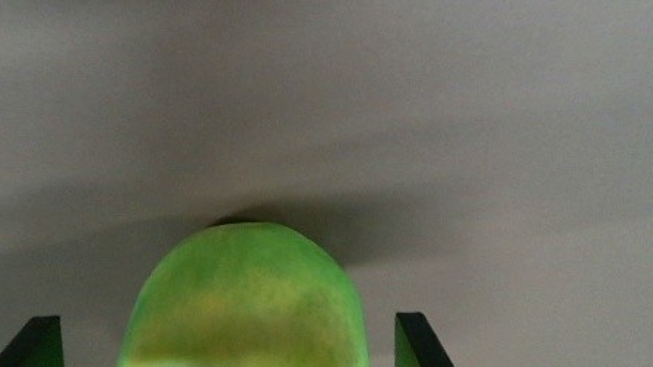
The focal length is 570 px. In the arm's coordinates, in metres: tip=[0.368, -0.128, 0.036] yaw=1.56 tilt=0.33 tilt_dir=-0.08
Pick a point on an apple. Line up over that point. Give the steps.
Apple: at (241, 353)
Where the gripper would land: (229, 325)
Error right in the picture ≈ 0.004 m
Error up in the picture ≈ 0.003 m
Picture right, in the arm's axes = (cos(yaw), sin(yaw)) = (cos(1.56), sin(1.56)) = (0.011, 1.000)
Picture up, in the arm's axes = (-sin(yaw), cos(yaw)) = (-1.000, 0.011)
Move = error right · picture right + error up · picture up = 0.004 · (0.011, 1.000) + 0.003 · (-1.000, 0.011) = (-0.003, 0.004) m
Target = tip + move = (0.368, -0.128) + (-0.003, 0.004) = (0.365, -0.124) m
Distance to move = √((-0.003)² + 0.004²) = 0.005 m
Lined up before moving (within 0.02 m)? 0.005 < 0.02, so yes
